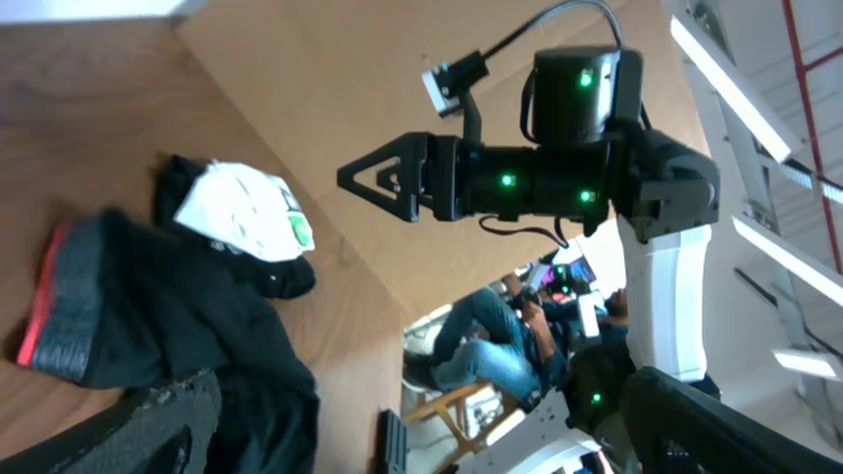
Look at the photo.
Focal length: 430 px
- the black garment @ column 148, row 315 left-right offset: Left by 26.1 centimeters.
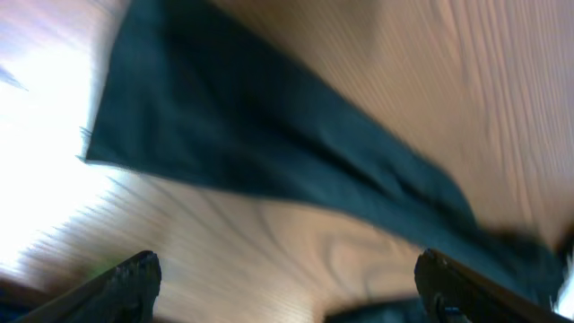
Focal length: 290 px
- the black garment @ column 220, row 119 left-right offset: Left by 5.1 centimeters.
